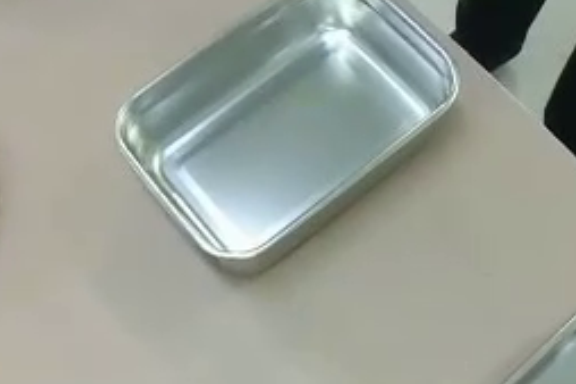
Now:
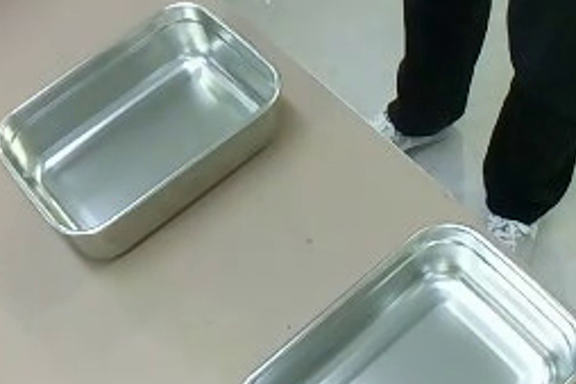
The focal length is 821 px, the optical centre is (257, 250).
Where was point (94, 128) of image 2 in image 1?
[221, 110]
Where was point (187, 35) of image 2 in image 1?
[332, 4]
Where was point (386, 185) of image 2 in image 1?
[559, 196]
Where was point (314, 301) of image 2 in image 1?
[487, 329]
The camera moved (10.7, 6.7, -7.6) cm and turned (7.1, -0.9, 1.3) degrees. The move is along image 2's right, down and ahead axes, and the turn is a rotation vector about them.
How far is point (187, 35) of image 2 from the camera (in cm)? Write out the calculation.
Match in image 1: (332, 4)
Lens distortion: too large to triangulate
Depth ≈ 59.8 cm
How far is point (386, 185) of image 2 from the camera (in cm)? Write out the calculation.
Match in image 1: (559, 196)
Lens distortion: too large to triangulate
Depth ≈ 56.4 cm
